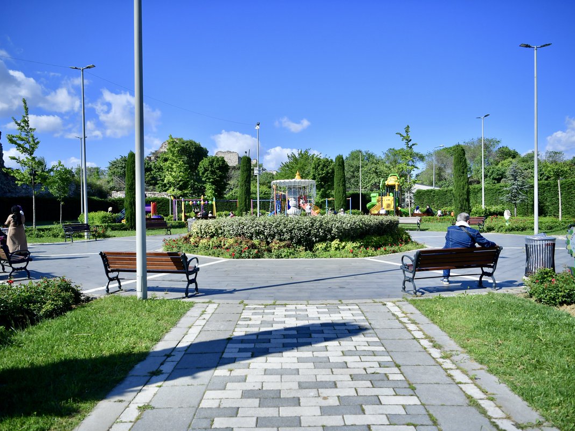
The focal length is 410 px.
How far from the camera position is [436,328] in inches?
217

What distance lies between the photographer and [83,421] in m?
3.15

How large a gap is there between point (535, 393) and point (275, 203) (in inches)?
957

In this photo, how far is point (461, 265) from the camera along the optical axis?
25.3ft

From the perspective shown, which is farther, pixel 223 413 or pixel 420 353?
pixel 420 353

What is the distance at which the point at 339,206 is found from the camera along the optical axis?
35.7 metres

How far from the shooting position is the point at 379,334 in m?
5.31

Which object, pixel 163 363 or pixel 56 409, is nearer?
pixel 56 409

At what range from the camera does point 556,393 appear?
11.3 ft

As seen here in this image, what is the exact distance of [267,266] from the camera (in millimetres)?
11048

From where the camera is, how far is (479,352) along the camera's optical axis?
4.46 meters

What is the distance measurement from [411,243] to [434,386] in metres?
12.1

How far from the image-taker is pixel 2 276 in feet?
32.7

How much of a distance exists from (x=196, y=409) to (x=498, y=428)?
2.29 m

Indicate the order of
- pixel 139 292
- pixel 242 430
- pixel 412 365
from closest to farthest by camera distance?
1. pixel 242 430
2. pixel 412 365
3. pixel 139 292

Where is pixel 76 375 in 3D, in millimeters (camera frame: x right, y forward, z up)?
(-2003, 3916, -1520)

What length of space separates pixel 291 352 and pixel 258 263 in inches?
278

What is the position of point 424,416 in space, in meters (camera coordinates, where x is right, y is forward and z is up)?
(1.06, 3.20, -1.56)

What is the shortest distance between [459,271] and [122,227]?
72.9ft

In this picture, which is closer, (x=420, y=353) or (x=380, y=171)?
(x=420, y=353)

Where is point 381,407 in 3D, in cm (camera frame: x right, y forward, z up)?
(77, 335, -156)

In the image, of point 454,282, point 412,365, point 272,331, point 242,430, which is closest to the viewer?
point 242,430

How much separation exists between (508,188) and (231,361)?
1398 inches
